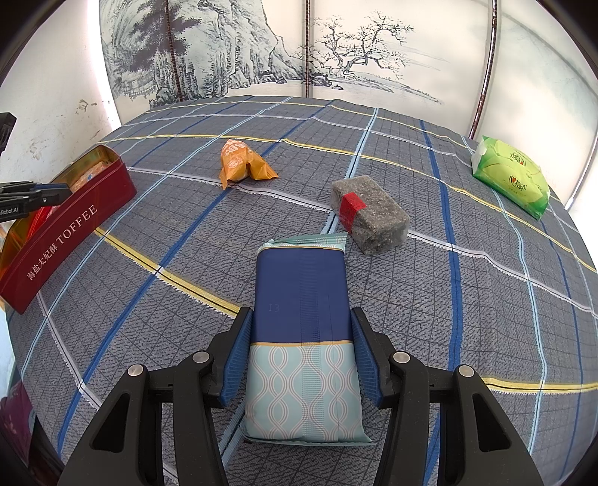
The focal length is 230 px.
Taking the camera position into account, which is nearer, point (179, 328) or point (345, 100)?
point (179, 328)

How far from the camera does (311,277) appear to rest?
0.418 ft

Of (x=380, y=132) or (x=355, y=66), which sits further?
(x=355, y=66)

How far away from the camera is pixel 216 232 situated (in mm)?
173

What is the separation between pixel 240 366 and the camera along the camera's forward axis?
87mm

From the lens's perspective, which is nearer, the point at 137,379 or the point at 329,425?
the point at 137,379

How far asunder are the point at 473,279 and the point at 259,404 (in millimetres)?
172

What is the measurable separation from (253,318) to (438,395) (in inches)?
3.69

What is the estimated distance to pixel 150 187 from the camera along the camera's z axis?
225 mm

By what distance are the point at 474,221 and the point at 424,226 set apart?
0.07m

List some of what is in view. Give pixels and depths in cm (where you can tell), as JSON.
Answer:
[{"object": "red band", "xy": [353, 208]}, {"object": "grey plaid cloth", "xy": [374, 157], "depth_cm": 25.7}, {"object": "navy-and-teal packet", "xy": [303, 300], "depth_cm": 11.9}]

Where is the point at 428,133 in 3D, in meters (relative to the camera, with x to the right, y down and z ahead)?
(0.246, -0.229, 0.347)

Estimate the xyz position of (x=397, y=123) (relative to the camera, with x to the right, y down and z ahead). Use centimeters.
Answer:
(18.8, -25.0, 36.4)

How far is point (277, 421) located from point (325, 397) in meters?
0.02

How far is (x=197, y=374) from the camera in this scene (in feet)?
0.22

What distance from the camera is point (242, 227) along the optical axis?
6.96 inches

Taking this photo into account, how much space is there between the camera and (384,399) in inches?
2.43

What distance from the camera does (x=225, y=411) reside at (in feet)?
0.31
